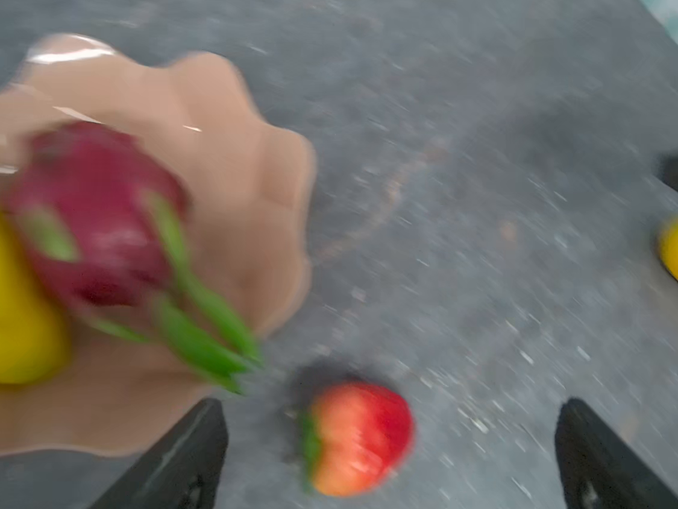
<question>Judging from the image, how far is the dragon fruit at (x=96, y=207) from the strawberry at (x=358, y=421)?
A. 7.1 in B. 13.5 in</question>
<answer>A</answer>
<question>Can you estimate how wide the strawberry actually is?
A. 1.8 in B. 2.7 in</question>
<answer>B</answer>
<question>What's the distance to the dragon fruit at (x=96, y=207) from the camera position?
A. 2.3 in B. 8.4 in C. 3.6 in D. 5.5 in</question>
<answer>B</answer>
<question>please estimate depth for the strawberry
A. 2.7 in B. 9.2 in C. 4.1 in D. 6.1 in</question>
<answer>B</answer>
